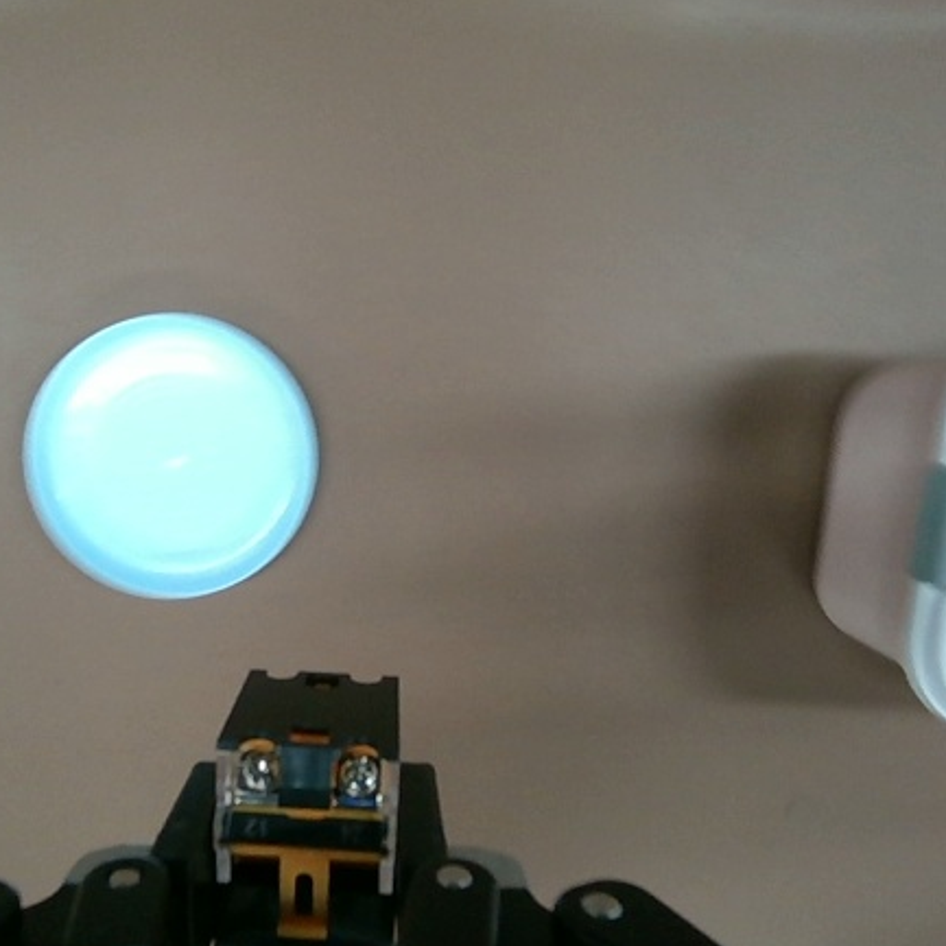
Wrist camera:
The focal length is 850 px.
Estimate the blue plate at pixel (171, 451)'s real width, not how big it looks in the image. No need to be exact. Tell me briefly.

19 cm or so.

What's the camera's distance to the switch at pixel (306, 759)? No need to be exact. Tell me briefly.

The camera is 13 cm from the switch at pixel (306, 759).

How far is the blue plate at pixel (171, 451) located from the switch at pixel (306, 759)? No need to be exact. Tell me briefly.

About 46 cm apart.

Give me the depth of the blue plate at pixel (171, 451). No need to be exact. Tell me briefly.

57 cm, roughly.

